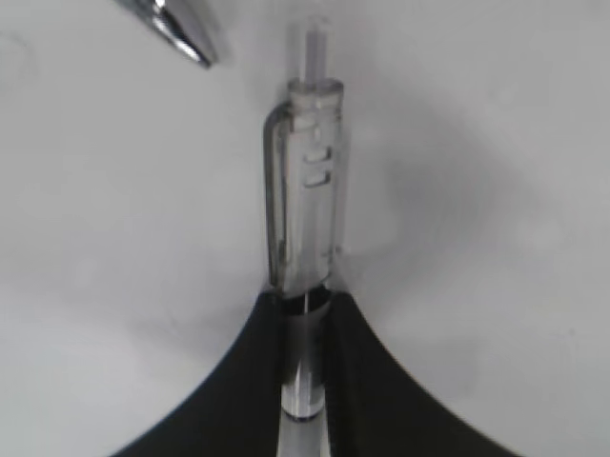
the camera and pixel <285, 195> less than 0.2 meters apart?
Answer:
Yes.
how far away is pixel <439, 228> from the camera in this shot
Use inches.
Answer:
The camera is 4.2 inches from pixel <439, 228>.
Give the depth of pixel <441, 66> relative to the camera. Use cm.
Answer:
9.0 centimeters or so.
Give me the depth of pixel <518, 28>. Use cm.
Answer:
About 8.7 centimeters from the camera.
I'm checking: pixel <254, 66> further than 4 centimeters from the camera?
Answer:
Yes.
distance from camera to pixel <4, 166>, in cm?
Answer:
About 10.0 centimeters from the camera.
